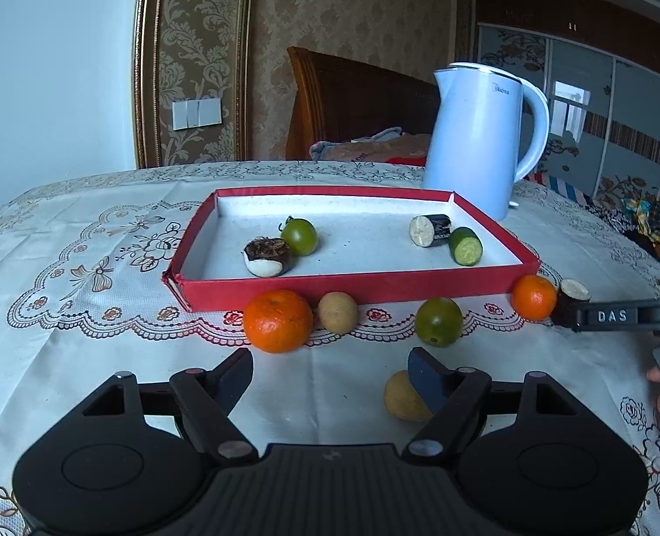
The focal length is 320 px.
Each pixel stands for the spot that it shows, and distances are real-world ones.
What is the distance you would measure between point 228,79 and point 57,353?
1031mm

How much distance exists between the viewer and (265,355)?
0.656 feet

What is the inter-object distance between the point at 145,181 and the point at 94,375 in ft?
1.555

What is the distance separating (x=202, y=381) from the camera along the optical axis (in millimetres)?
96

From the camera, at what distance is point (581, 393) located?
17.0 centimetres

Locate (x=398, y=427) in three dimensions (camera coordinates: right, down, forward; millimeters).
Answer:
(37, 86, 159)

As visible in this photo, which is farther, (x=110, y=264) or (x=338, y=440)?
(x=110, y=264)

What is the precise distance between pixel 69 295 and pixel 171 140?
79.4 centimetres

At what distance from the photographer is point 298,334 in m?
0.193

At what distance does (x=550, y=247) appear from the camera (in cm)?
38.5

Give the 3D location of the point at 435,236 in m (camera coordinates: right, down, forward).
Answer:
(0.108, -0.033, 0.321)

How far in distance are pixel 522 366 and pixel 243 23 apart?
1198 millimetres

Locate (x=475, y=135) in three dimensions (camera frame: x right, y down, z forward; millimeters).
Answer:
(207, -191, 407)

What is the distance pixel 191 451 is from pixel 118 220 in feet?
1.390

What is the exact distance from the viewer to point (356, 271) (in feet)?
0.962

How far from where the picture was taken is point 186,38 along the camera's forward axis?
737 millimetres

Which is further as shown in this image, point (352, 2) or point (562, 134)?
point (562, 134)

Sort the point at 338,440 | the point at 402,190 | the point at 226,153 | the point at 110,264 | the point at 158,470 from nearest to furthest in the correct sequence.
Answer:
the point at 158,470, the point at 338,440, the point at 110,264, the point at 402,190, the point at 226,153

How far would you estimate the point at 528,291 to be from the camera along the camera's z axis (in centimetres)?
23.7

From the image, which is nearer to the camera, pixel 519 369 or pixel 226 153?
pixel 519 369

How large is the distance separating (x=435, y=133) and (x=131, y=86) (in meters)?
0.816

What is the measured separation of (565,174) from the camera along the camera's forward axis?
2.753 m

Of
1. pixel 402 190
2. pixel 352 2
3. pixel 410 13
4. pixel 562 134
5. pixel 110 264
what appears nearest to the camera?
pixel 110 264
